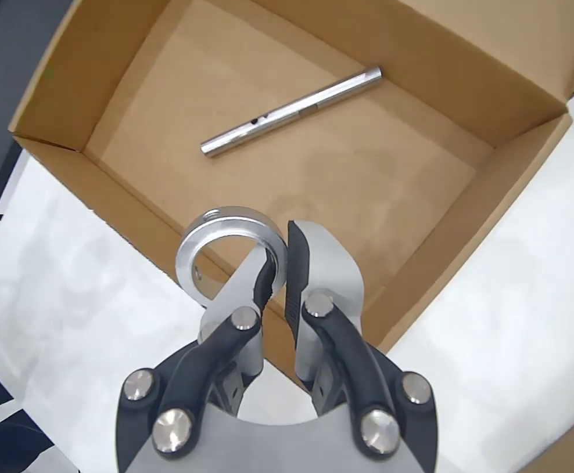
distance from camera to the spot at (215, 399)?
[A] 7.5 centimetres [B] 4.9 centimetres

A

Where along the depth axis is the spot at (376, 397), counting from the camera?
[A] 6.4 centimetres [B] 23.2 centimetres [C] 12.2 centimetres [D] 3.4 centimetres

A

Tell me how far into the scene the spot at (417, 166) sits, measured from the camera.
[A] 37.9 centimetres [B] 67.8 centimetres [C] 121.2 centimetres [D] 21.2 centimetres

D

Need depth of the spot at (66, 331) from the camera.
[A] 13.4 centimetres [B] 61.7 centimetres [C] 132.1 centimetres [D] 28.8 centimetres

D

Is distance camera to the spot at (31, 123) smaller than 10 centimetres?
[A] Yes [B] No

B

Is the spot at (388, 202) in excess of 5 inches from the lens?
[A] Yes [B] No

A

